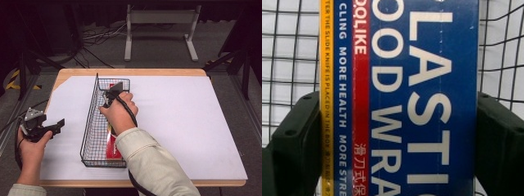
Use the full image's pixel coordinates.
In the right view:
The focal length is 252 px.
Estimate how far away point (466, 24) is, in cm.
6.9
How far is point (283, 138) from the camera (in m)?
0.061
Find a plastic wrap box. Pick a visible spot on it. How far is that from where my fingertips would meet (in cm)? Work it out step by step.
Where the fingertips would meet: at (392, 104), depth ≈ 11.2 cm
Plastic wrap box: at (405, 84), depth ≈ 7.0 cm
Ahead = object depth - fingertip depth = 7.0 - 11.2 = -4.2 cm
Right of the fingertips ≈ 0.0 cm
Down from the fingertips ≈ -0.8 cm
Total distance = √(ahead² + right² + down²) = √((-4.2)² + 0.0² + (-0.8)²) = 4.3 cm
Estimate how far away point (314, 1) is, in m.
0.138
